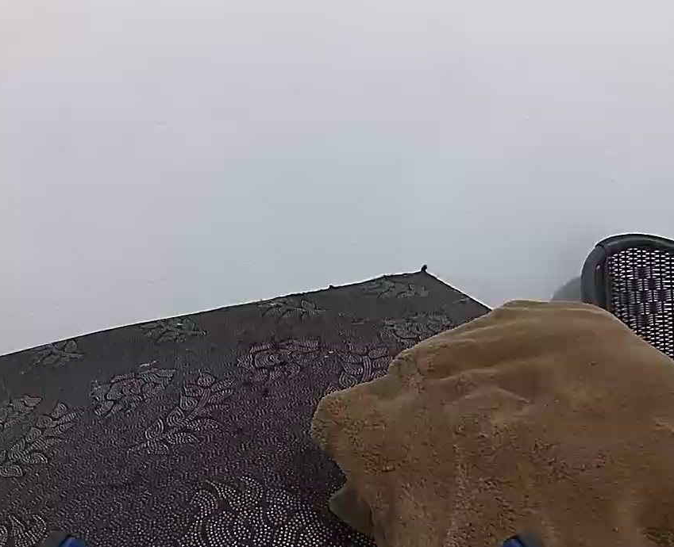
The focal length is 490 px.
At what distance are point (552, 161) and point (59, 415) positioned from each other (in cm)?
87.4

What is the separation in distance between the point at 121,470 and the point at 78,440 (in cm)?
7.6

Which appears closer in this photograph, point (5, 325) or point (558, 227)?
point (5, 325)

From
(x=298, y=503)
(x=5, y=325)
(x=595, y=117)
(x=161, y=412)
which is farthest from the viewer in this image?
(x=595, y=117)

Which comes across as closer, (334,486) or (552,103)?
(334,486)

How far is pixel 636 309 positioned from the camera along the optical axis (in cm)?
81.4

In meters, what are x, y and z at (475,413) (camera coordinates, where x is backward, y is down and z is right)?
(-0.235, 0.068, 0.072)

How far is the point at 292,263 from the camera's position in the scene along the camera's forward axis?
734 mm

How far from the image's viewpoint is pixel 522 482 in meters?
0.182

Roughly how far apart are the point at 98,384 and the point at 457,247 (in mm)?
595

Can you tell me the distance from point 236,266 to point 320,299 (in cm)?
13.1

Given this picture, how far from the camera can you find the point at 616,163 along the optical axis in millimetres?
895

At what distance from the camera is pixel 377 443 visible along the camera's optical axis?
233mm

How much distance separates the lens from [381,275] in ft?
2.580

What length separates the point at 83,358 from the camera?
1.824ft

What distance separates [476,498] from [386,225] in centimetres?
61.2

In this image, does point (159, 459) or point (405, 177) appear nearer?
point (159, 459)

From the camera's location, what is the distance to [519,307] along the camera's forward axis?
0.369 meters

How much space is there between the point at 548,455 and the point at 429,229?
62.0cm

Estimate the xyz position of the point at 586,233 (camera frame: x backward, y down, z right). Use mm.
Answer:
(-905, -106, 501)

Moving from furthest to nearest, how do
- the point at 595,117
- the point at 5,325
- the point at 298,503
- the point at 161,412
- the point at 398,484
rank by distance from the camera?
1. the point at 595,117
2. the point at 5,325
3. the point at 161,412
4. the point at 298,503
5. the point at 398,484

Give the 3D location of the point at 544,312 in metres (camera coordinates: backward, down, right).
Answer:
(-0.345, 0.023, 0.155)

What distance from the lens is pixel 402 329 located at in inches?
22.79
